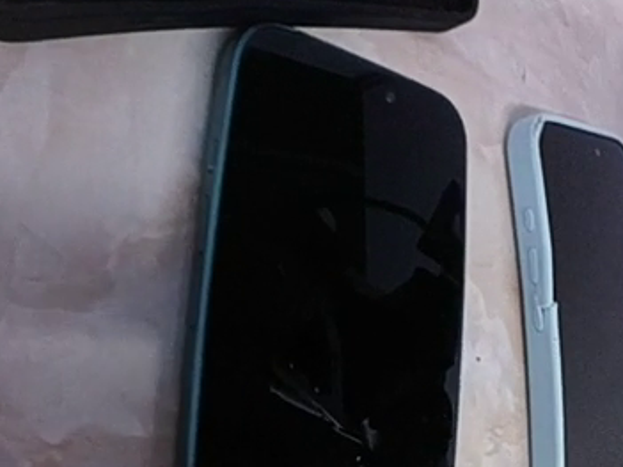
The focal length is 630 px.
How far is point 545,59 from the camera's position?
0.727ft

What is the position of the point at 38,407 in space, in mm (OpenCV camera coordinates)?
(-49, 31, 102)

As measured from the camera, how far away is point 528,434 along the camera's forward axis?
181 mm

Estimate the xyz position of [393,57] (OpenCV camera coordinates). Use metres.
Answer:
(0.023, -0.049, 0.170)

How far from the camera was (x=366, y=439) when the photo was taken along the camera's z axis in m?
0.136

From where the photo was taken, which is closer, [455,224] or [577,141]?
[455,224]

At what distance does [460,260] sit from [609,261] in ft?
0.248

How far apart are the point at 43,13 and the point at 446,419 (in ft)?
0.428

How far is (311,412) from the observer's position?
0.129 metres

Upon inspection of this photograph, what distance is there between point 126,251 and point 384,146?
2.68 inches

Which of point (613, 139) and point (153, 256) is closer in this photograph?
point (153, 256)

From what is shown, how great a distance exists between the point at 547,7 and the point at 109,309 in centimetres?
20.7

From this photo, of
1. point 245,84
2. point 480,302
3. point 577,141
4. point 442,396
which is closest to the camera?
point 245,84

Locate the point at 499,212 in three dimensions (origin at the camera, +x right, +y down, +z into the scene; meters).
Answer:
(0.058, -0.006, 0.188)

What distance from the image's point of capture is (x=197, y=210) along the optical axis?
0.127m

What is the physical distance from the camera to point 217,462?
4.48 inches

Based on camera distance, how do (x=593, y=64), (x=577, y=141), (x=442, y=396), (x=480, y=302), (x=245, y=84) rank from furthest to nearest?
1. (x=593, y=64)
2. (x=577, y=141)
3. (x=480, y=302)
4. (x=442, y=396)
5. (x=245, y=84)

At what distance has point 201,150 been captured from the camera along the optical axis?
0.130 meters

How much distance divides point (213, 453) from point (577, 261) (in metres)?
0.133

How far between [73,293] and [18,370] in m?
0.017

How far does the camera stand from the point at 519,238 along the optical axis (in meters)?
0.187

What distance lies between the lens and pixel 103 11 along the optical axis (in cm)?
11.3

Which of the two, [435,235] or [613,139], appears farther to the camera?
[613,139]
